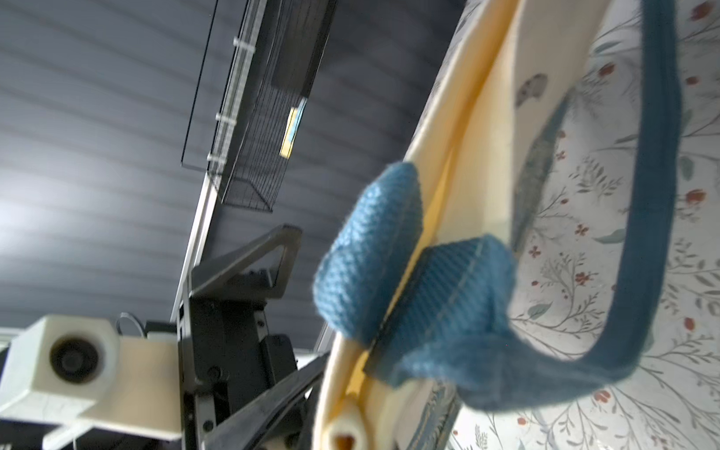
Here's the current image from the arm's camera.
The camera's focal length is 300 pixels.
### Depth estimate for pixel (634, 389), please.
27.3 cm

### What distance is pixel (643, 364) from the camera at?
27.1 cm

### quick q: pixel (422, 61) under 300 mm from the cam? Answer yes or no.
no

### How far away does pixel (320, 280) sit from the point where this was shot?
6.9 cm

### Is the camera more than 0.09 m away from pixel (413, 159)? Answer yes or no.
no

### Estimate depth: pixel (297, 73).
49.3 cm

